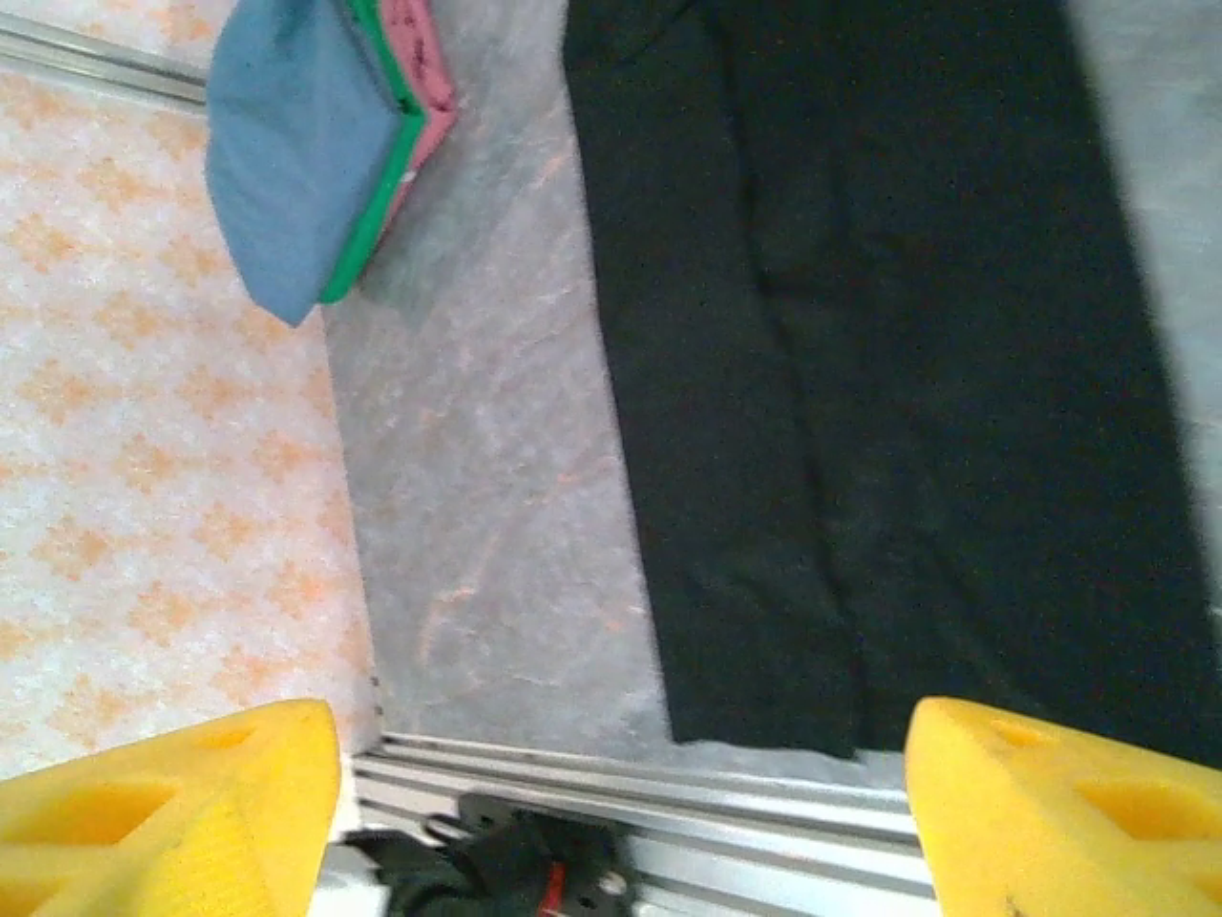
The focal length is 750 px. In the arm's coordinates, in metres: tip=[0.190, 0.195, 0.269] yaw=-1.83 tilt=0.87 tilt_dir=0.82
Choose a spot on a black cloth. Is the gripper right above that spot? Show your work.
Black cloth: pixel (888, 383)
Going straight down, the gripper lands at: (1125, 504)
Offset right in the picture ≈ -0.092 m
Offset up in the picture ≈ 0.044 m
Picture right, in the arm's axes = (cos(yaw), sin(yaw)) = (cos(-1.83), sin(-1.83)) = (-0.256, -0.967)
Picture up, in the arm's axes = (-sin(yaw), cos(yaw)) = (0.967, -0.256)
Move = offset right × picture right + offset up × picture up = -0.092 × (-0.256, -0.967) + 0.044 × (0.967, -0.256) = (0.066, 0.078) m
Goal = tip + move = (0.190, 0.195) + (0.066, 0.078) = (0.256, 0.273) m
Length of the move = √(0.066² + 0.078²) = 0.102 m
Lined up (within 0.02 m)? 0.102 ≥ 0.02, so no
